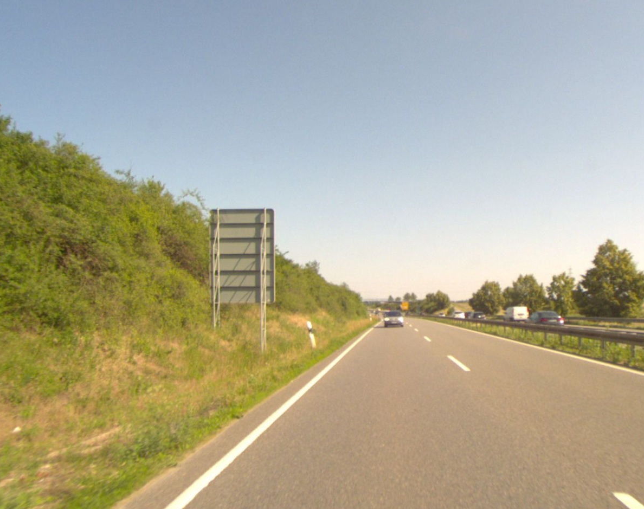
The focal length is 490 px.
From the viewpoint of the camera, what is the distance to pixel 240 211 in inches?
781

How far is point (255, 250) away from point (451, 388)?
11.6 m

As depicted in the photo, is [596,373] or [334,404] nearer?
[334,404]

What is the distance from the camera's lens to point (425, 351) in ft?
60.0

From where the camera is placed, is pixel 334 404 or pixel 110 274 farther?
pixel 110 274

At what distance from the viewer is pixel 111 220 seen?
13.5 m

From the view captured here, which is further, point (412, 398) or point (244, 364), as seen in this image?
point (244, 364)

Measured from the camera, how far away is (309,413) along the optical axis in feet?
26.1

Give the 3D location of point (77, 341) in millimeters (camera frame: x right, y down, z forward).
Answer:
(-5039, 1896, 11114)

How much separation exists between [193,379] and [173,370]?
792 mm

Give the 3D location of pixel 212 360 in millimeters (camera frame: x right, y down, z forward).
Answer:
(-3071, 3140, 14725)

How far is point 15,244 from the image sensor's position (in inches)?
438

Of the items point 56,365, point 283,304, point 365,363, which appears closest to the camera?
point 56,365

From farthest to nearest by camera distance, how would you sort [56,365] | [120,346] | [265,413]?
[120,346] → [56,365] → [265,413]

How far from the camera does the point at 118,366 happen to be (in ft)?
36.5

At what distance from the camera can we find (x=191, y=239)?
1794 centimetres

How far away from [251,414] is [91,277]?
6.62 meters

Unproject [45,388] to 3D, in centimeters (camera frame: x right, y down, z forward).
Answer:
(-444, 225, 864)

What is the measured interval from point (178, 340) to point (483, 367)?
8.89 metres

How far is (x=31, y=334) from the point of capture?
10.5 meters

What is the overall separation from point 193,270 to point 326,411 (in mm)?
11406

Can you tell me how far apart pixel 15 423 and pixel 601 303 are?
48.5 metres

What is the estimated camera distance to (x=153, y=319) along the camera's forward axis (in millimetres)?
14935
